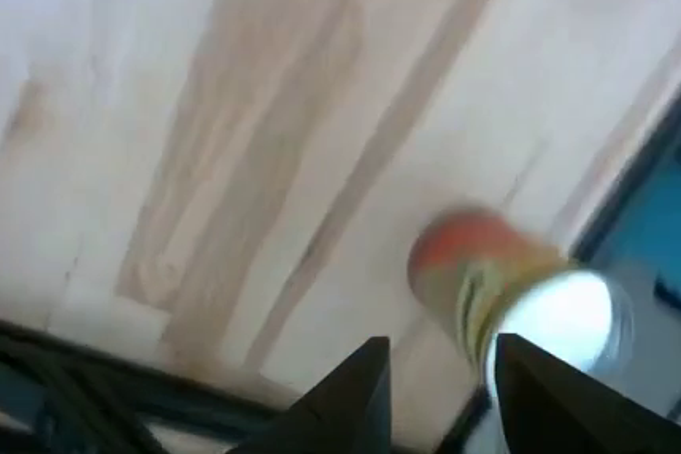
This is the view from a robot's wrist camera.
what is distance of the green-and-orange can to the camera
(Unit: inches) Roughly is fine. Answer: Roughly 8 inches.
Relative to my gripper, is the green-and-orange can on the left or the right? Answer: I'm going with right.
